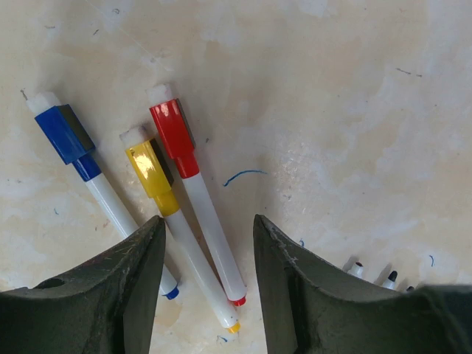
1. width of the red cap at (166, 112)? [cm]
The red cap at (166, 112): about 1.2 cm.
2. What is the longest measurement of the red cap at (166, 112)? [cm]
It's 3.3 cm long.
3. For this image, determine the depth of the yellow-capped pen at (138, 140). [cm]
14.5 cm from the camera.
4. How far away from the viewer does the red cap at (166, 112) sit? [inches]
5.1 in or so.
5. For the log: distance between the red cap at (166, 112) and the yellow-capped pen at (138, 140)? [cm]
Just about 2.3 cm.
